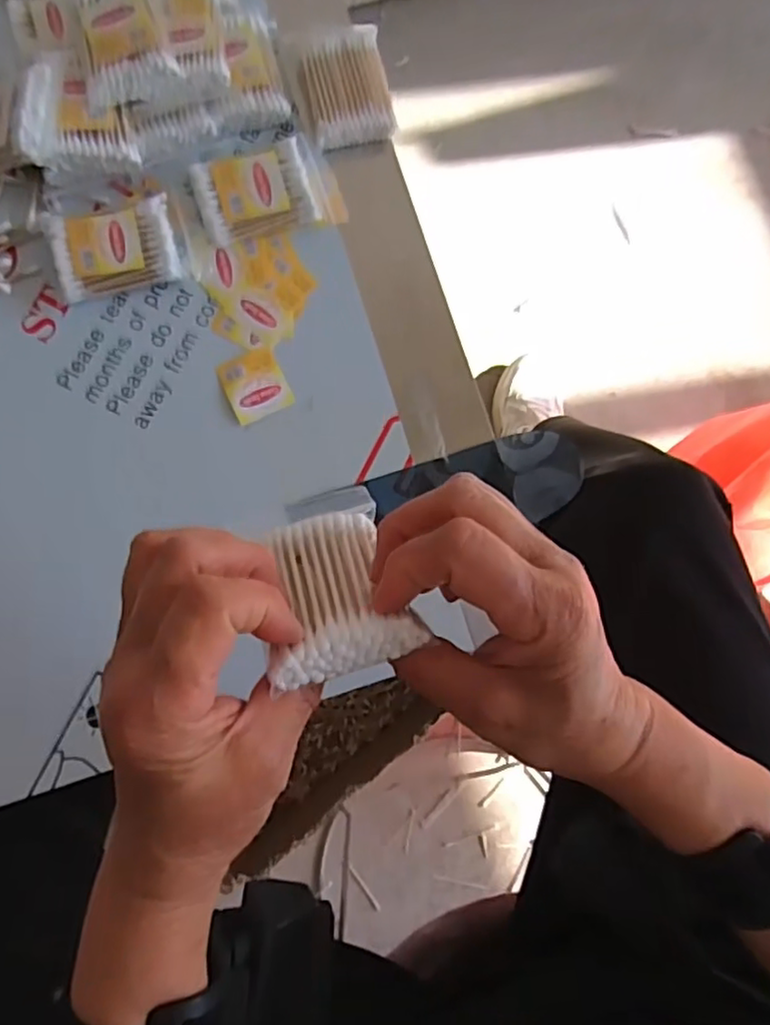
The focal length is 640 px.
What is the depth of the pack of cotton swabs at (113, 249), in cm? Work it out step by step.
Edges: (53, 261), (174, 234)
Real size: about 8.2 cm
Size in pixels = sqrt((174 - 53)^2 + (261 - 234)^2) = 124 px
Distance = focal length * real size / size in pixels = 640 * 8.2 / 124 = 42.3 cm
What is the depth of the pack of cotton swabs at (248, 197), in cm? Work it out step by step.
Edges: (196, 210), (317, 175)
Real size: about 8.4 cm
Size in pixels = sqrt((317 - 196)^2 + (210 - 175)^2) = 126 px
Distance = focal length * real size / size in pixels = 640 * 8.4 / 126 = 42.7 cm
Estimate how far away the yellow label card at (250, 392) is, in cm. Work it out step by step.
Edges: (238, 354), (269, 415)
Real size: about 4.6 cm
Size in pixels = sqrt((269 - 238)^2 + (415 - 354)^2) = 68 px
Distance = focal length * real size / size in pixels = 640 * 4.6 / 68 = 43.3 cm
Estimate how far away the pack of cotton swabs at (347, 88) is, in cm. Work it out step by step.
Edges: (333, 31), (357, 146)
Real size: about 8.2 cm
Size in pixels = sqrt((357 - 333)^2 + (146 - 31)^2) = 117 px
Distance = focal length * real size / size in pixels = 640 * 8.2 / 117 = 44.9 cm
